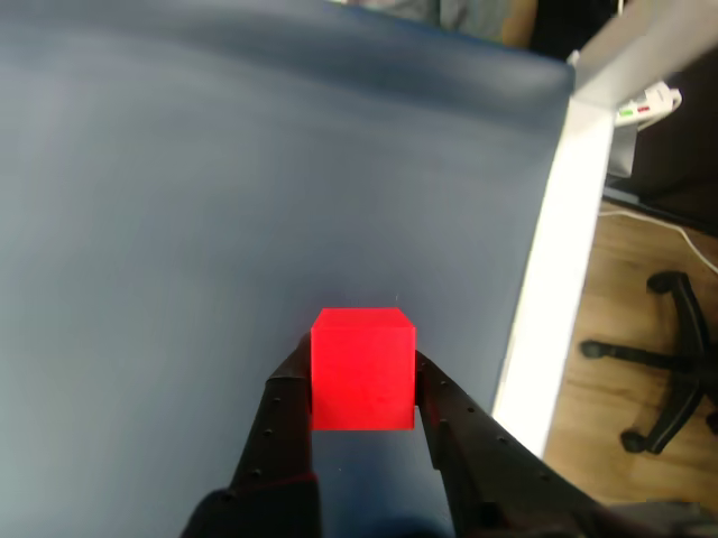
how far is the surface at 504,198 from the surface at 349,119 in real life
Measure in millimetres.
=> I get 109 mm.
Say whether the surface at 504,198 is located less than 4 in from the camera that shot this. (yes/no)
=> No
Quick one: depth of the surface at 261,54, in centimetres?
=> Maybe 17.0 cm.
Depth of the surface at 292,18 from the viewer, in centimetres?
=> The camera is 16.9 cm from the surface at 292,18.
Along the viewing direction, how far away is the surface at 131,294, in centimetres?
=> About 16.9 cm.
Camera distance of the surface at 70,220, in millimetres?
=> Estimated at 168 mm.
